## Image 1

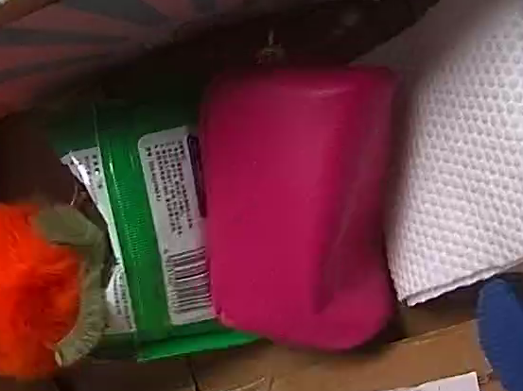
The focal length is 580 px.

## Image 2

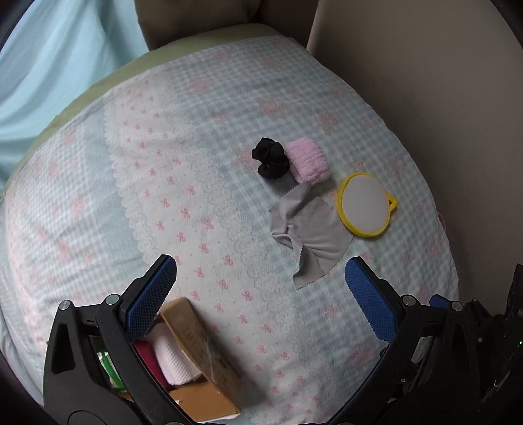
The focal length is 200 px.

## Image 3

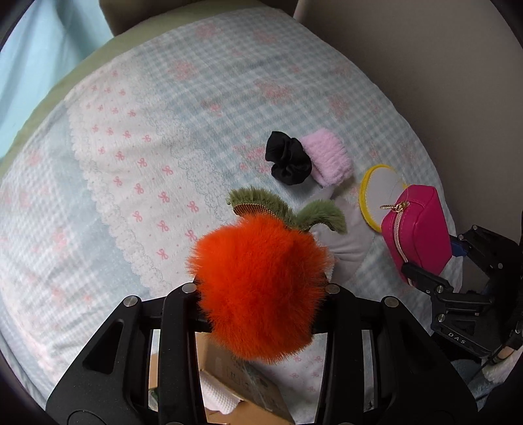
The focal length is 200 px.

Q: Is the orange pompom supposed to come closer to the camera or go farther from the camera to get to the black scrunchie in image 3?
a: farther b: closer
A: a
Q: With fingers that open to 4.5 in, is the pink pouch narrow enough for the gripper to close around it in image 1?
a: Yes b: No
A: a
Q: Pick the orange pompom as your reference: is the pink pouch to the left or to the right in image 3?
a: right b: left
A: a
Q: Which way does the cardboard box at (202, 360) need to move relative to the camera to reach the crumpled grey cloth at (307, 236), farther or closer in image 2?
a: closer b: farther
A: b
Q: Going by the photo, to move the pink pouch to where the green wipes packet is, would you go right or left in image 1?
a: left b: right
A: a
